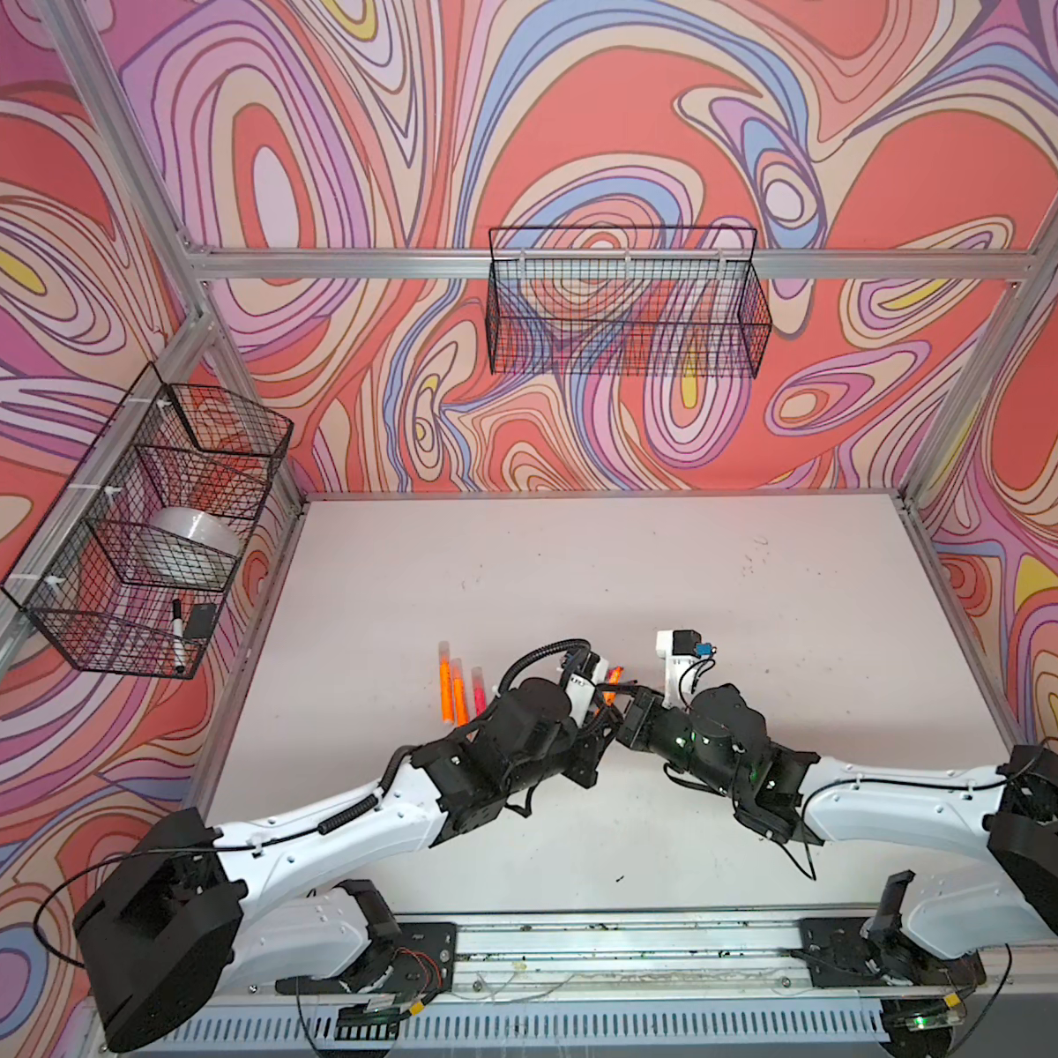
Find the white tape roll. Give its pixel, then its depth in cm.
(197, 532), 74.3 cm
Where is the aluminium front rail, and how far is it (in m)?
(680, 954), 0.759 m
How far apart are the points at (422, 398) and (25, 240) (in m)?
0.55
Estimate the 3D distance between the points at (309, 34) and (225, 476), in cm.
52.2
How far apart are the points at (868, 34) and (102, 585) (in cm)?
109.1
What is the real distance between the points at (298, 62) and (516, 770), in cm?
84.8
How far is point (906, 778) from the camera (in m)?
0.54
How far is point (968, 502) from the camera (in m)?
1.13
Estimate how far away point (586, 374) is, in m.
1.10
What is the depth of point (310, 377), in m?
1.08
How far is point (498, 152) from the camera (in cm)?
84.2
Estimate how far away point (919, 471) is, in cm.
123.8
